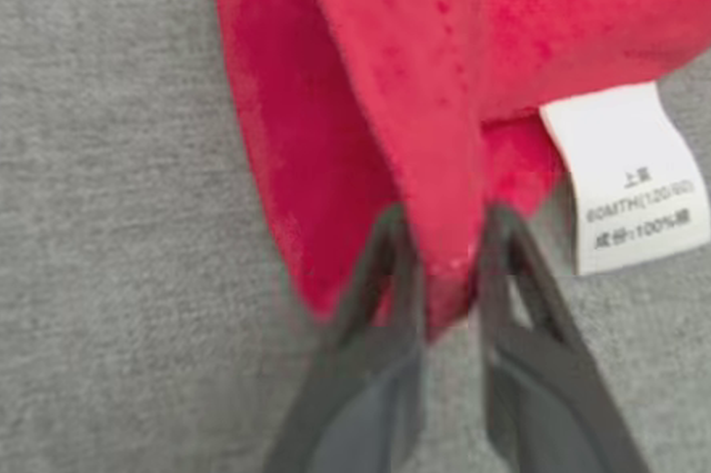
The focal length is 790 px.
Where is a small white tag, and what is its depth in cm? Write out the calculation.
Location: (642, 203)
Opposite edges: (608, 90), (649, 259)
Size in the image = sqrt((649 - 608)^2 + (259 - 90)^2) = 174 px
Real size ≈ 3.0 cm
Depth = focal length * real size / size in the image = 790 * 3.0 / 174 = 13.6 cm
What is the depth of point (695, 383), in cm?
13.2
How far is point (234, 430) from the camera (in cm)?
10.2
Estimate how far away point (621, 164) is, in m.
0.13
